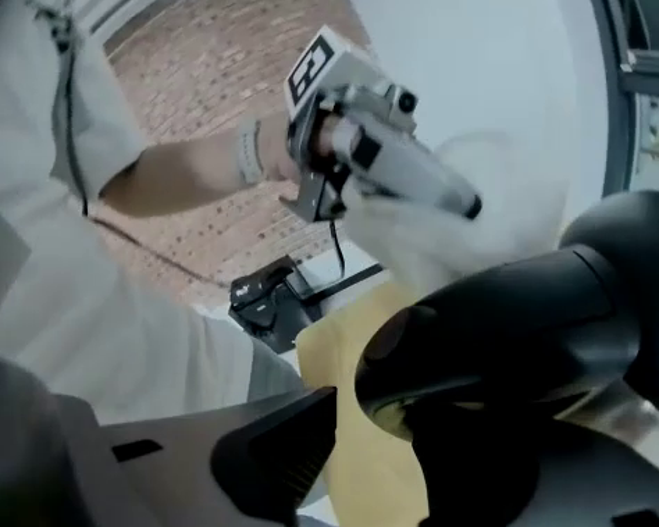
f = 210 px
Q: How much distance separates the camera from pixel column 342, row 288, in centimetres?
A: Roughly 157.1cm.
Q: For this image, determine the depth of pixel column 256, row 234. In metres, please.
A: Roughly 1.499m.
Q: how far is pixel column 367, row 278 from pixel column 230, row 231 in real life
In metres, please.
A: Roughly 1.034m.
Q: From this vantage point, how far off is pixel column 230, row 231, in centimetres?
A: Roughly 145.5cm.
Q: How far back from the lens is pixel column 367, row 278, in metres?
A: Roughly 1.544m.
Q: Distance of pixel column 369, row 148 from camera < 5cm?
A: Nope.
